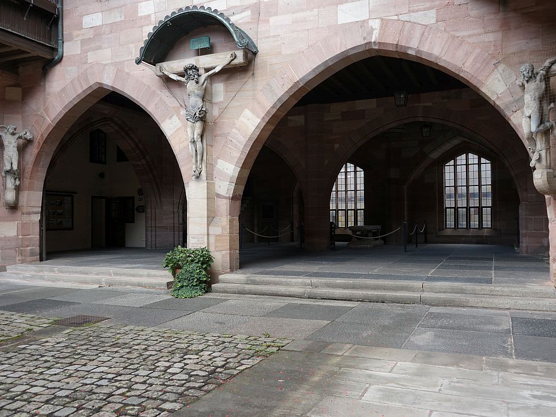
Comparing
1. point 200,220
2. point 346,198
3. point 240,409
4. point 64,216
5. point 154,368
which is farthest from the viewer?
point 346,198

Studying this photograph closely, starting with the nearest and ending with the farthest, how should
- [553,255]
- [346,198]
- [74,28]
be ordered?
[553,255] < [74,28] < [346,198]

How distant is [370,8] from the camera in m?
7.72

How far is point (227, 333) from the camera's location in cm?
530

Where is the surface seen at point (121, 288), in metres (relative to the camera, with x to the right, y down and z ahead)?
(-2.69, 1.38, 8.65)

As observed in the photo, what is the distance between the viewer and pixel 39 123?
10665 mm

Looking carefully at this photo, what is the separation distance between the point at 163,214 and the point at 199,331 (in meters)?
11.3

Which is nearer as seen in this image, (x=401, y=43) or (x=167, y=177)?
(x=401, y=43)

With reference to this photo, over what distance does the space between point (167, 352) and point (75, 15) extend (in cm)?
825

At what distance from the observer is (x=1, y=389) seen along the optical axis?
370 centimetres

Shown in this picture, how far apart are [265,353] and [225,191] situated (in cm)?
449

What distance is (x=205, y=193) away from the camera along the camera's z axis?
335 inches

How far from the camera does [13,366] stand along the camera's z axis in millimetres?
4286

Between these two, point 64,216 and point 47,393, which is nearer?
point 47,393

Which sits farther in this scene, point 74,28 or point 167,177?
point 167,177

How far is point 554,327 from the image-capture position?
5231 mm

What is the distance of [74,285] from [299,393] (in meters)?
6.88

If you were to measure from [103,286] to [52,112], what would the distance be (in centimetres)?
399

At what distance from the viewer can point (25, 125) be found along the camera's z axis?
10890 millimetres

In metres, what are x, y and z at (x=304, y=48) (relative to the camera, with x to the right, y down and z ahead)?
(0.43, -2.60, 8.16)

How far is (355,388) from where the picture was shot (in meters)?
3.56

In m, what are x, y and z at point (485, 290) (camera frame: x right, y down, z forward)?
(2.68, 1.06, 6.50)

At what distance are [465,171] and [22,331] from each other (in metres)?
16.6
